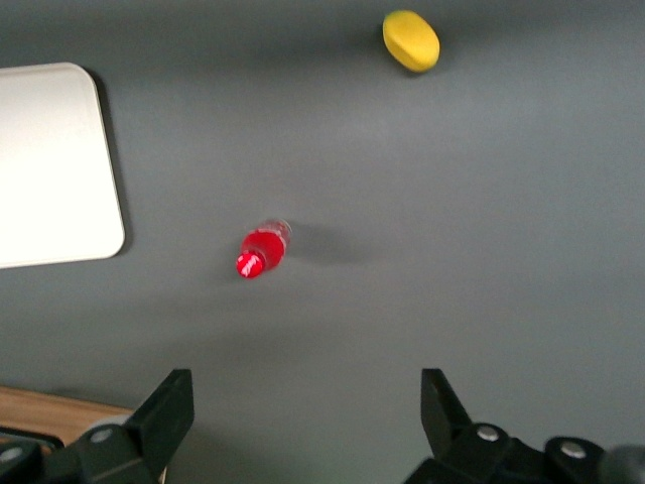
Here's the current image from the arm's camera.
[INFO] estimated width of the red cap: 0.027 metres
